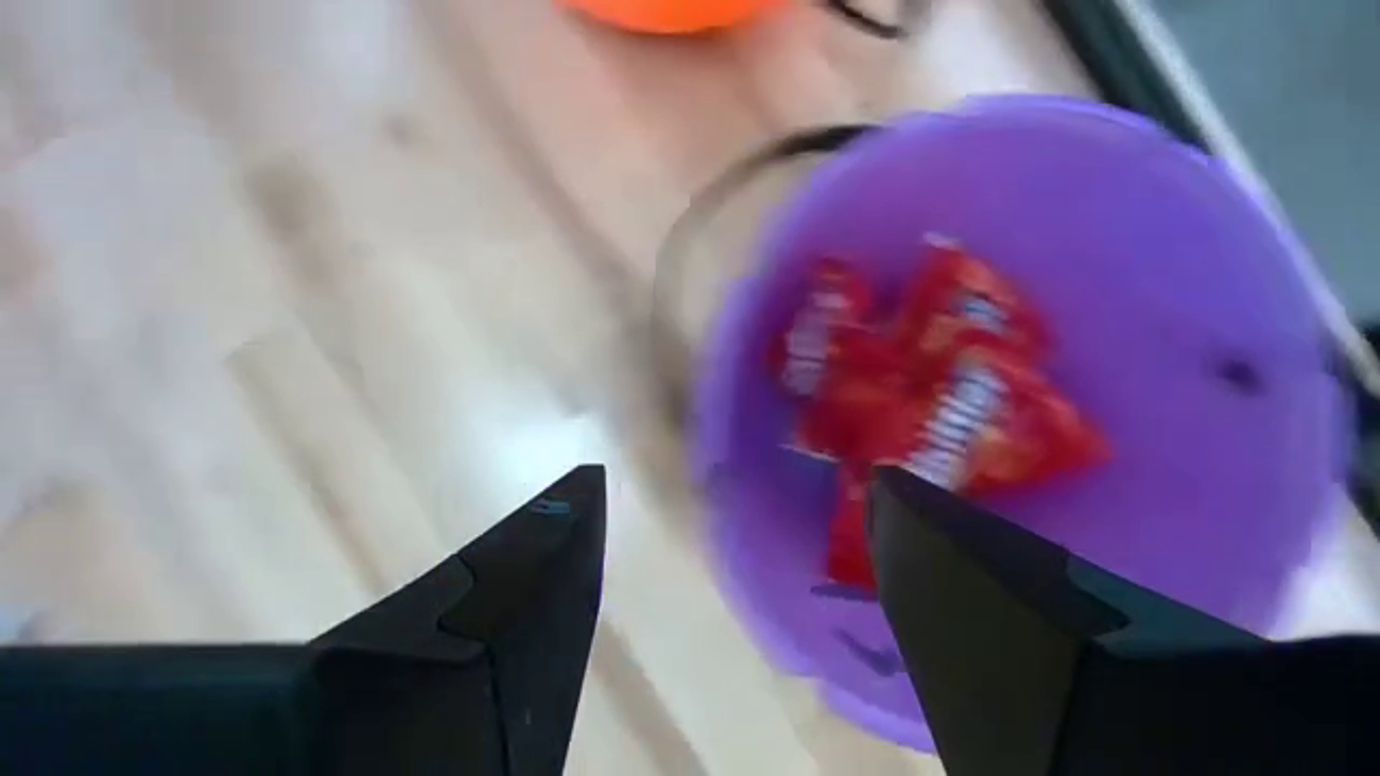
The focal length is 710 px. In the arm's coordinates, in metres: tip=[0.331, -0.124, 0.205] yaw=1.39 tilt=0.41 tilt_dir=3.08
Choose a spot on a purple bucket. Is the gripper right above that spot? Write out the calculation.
Purple bucket: pixel (1100, 212)
Spot straight below the gripper: (741, 467)
Offset right in the picture ≈ 0.112 m
Offset up in the picture ≈ 0.077 m
Picture right, in the arm's axes = (cos(yaw), sin(yaw)) = (cos(1.39), sin(1.39)) = (0.180, 0.984)
Picture up, in the arm's axes = (-sin(yaw), cos(yaw)) = (-0.984, 0.180)
Move = offset right * picture right + offset up * picture up = 0.112 * (0.180, 0.984) + 0.077 * (-0.984, 0.180) = (-0.056, 0.124) m
New position = tip + move = (0.331, -0.124) + (-0.056, 0.124) = (0.275, 0.000) m
Length of the move = sqrt((-0.056)^2 + 0.124^2) = 0.136 m
Lined up (within 0.02 m)? 0.136 >= 0.02, so no
